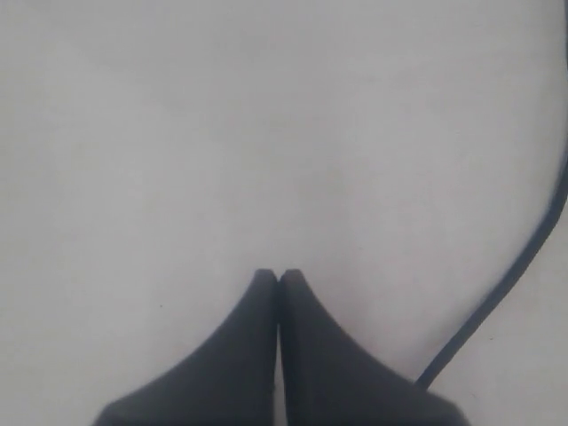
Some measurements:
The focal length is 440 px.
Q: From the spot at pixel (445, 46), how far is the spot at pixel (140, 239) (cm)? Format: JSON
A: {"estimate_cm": 24.5}
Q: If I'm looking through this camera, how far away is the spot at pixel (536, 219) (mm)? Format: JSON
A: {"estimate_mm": 268}
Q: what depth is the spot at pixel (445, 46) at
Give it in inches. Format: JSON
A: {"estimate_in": 12.1}
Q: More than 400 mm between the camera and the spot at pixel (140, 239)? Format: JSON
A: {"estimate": false}
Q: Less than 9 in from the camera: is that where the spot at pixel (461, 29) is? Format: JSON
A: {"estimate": false}
